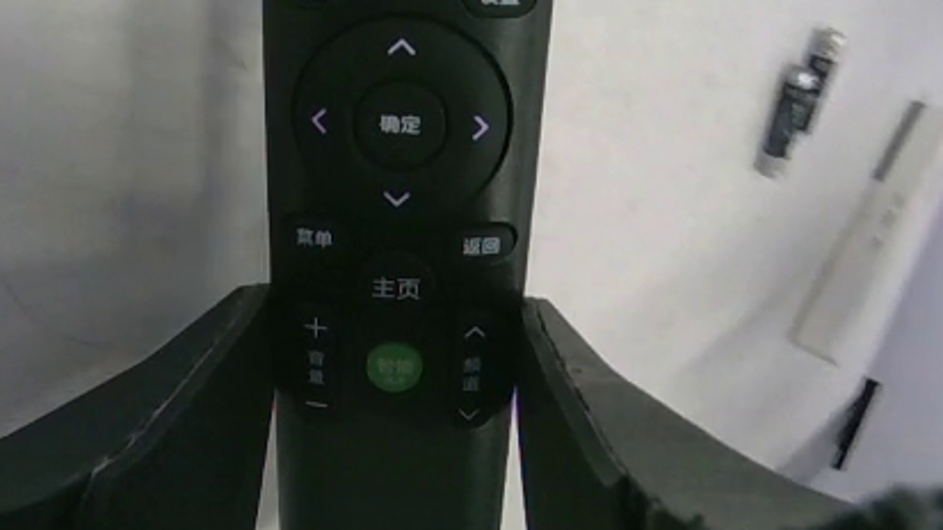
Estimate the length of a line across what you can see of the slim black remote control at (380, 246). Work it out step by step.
True size ≈ 3.8 cm
Opposite edges: (273, 243), (527, 251)
Apparent size = √((527 - 273)² + (251 - 243)²) = 254 px
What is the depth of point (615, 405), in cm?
9.6
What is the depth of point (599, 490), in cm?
7.3
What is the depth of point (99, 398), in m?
0.10
